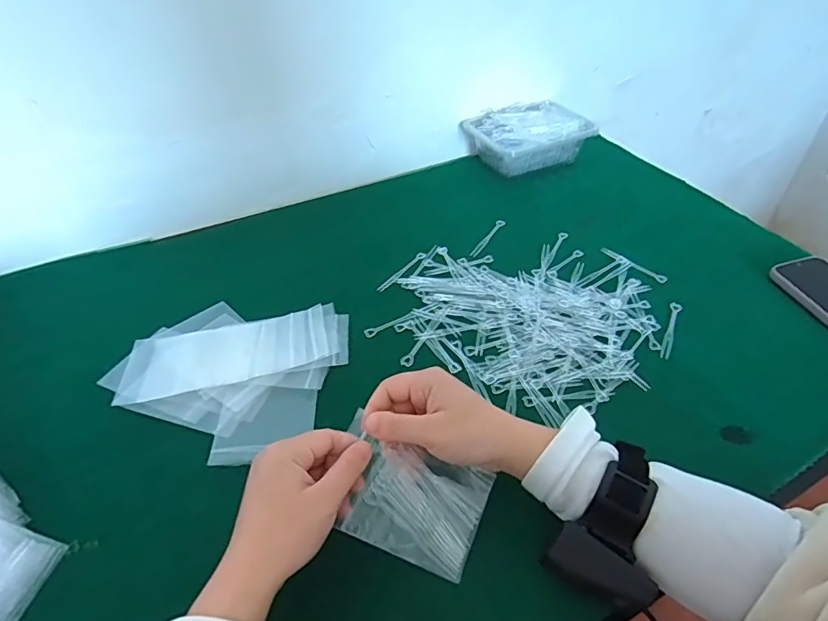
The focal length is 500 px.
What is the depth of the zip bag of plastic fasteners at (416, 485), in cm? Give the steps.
Edge pixels: (348, 430), (489, 495)
True size ≈ 11.3 cm
Apparent size = √((489 − 348)² + (495 − 430)²) = 155 px
Depth = focal length × true size ÷ apparent size = 500 × 11.3 ÷ 155 = 36.5 cm
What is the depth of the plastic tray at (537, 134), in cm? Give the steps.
Edge pixels: (476, 153), (594, 124)
True size ≈ 18.9 cm
Apparent size = √((594 − 476)² + (153 − 124)²) = 122 px
Depth = focal length × true size ÷ apparent size = 500 × 18.9 ÷ 122 = 77.5 cm
